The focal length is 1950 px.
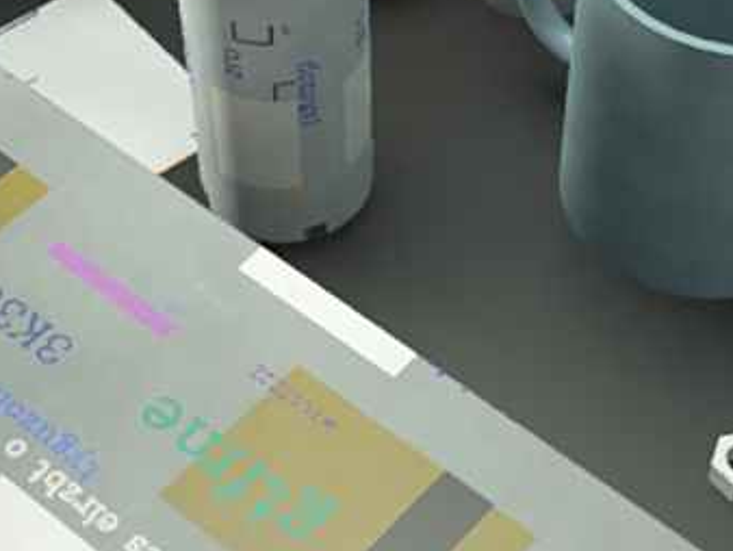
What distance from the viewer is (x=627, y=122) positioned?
0.541m

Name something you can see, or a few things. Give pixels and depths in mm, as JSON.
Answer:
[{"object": "mug", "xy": [705, 120], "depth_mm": 523}, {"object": "can", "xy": [274, 14], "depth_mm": 516}]

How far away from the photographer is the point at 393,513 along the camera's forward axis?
47.5cm

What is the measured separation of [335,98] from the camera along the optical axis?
55.1 centimetres

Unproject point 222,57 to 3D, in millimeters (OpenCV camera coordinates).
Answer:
(-40, -60, 535)

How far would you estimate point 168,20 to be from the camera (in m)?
0.658

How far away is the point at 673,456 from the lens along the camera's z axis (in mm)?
549

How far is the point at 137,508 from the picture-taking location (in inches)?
18.76

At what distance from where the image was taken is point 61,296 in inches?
20.34

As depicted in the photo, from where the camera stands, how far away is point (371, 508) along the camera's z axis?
1.560ft
